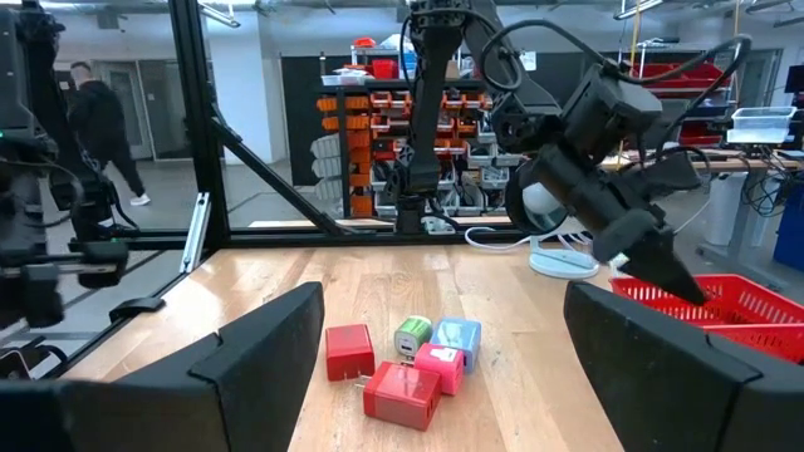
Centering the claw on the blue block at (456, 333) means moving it 42 millimeters to the right and 188 millimeters down.
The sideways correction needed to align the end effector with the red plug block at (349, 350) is 62 millimeters to the left.
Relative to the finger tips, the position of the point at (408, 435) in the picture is lower.
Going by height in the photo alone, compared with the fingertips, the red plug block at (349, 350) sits lower.
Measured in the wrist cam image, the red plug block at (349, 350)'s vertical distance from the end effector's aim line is 188 millimeters down.
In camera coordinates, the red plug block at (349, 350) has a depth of 381 millimeters.
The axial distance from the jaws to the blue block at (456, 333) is 248 millimeters.
